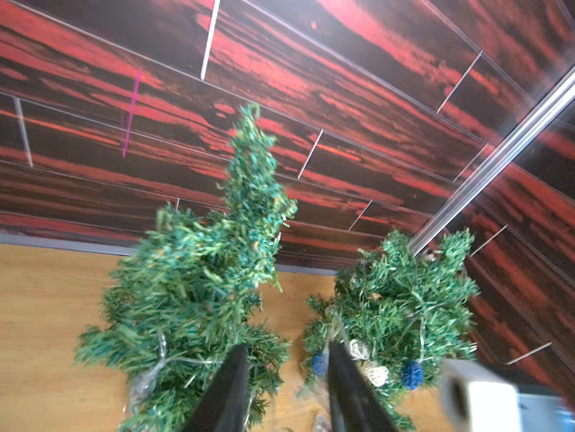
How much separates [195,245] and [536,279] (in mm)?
750

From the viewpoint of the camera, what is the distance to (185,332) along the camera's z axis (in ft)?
0.621

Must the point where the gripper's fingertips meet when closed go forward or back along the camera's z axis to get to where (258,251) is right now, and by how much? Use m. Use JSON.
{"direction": "forward", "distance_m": 0.046}

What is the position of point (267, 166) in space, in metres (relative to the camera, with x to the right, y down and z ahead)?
(-0.013, -0.029, 0.154)

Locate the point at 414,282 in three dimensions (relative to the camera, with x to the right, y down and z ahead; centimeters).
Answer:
(17.9, 8.8, 34.3)

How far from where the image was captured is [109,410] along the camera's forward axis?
345mm

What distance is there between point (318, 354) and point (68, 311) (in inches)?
16.85

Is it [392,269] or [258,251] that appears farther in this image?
[392,269]

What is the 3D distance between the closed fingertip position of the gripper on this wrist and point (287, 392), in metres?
0.462

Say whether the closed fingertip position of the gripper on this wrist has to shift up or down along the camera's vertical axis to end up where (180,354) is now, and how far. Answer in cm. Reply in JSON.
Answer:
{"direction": "down", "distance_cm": 5.7}

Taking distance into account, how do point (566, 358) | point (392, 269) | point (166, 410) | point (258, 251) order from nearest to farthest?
point (258, 251), point (166, 410), point (392, 269), point (566, 358)

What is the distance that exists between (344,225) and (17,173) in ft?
2.195

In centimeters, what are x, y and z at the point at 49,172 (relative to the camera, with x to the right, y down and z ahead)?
(-39.6, -6.7, 39.4)

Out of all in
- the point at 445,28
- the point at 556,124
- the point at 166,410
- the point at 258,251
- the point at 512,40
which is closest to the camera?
the point at 258,251

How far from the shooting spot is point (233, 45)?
13.80 inches

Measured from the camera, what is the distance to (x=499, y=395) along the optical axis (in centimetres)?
12.7

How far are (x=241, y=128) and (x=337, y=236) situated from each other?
0.579 m

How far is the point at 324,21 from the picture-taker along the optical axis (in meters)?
0.361

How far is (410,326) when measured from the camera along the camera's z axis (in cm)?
32.6

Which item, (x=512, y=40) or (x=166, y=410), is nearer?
(x=166, y=410)

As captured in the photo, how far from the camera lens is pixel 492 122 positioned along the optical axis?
0.576 meters

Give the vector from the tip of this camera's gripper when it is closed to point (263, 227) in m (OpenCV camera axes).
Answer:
(-0.012, -0.045, 0.048)

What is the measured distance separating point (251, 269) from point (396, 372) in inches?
12.13

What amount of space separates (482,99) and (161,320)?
2.259 ft

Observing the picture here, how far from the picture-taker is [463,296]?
342mm

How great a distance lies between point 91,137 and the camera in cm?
37.9

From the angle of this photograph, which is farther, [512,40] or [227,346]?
[512,40]
